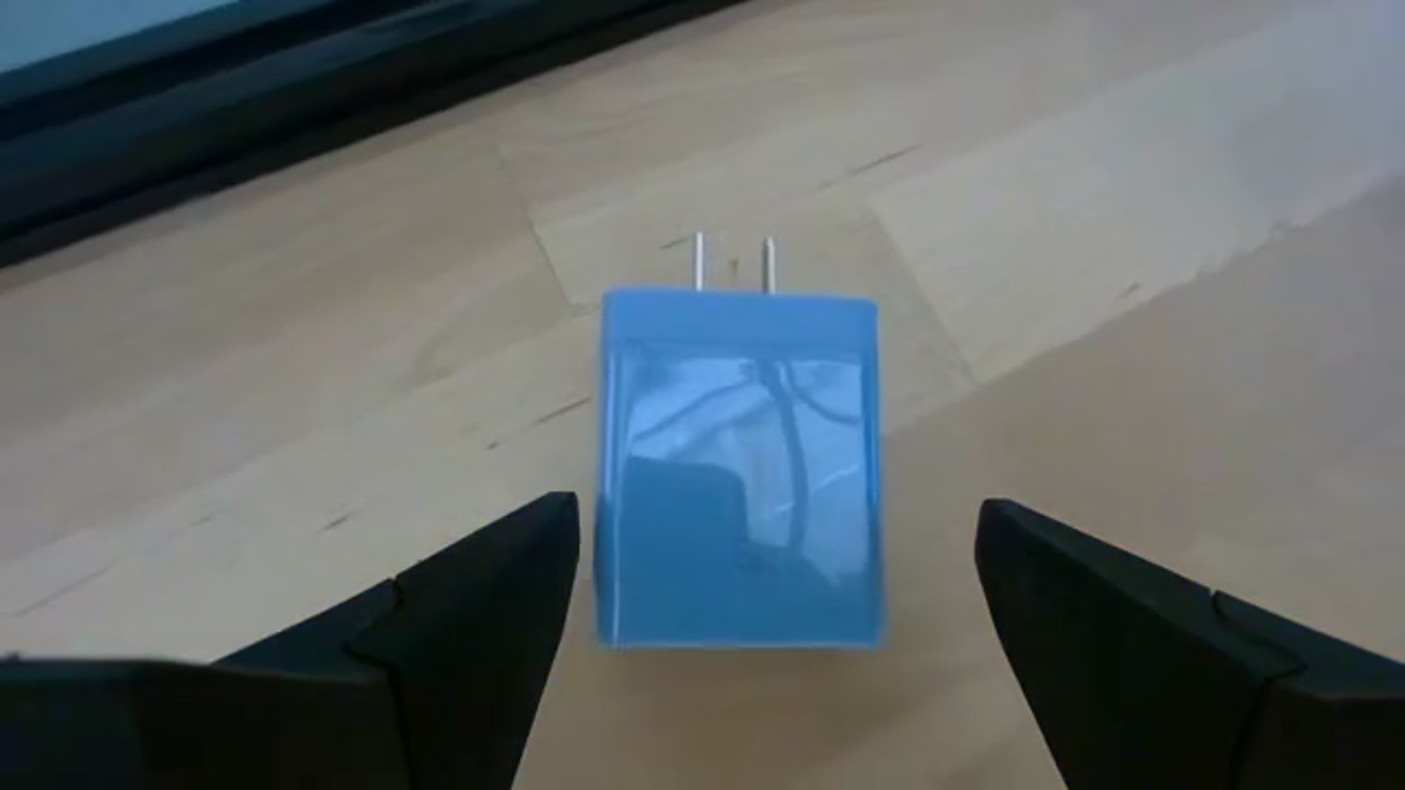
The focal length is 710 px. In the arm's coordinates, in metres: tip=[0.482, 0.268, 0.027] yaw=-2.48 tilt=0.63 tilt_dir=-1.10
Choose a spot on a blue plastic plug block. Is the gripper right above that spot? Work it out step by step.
Blue plastic plug block: at (743, 466)
Going straight down, the gripper lands at: (774, 526)
Gap right in the picture ≈ -0.005 m
Gap up in the picture ≈ 0.008 m
Picture right, in the arm's axes = (cos(yaw), sin(yaw)) = (cos(-2.48), sin(-2.48)) = (-0.789, -0.614)
Picture up, in the arm's axes = (-sin(yaw), cos(yaw)) = (0.614, -0.789)
Move = gap right · picture right + gap up · picture up = -0.005 · (-0.789, -0.614) + 0.008 · (0.614, -0.789) = (0.009, -0.003) m
Goal = tip + move = (0.482, 0.268) + (0.009, -0.003) = (0.491, 0.265) m
Length of the move = √(0.009² + (-0.003)²) = 0.009 m
Lined up (within 0.02 m)? 0.009 < 0.02, so yes
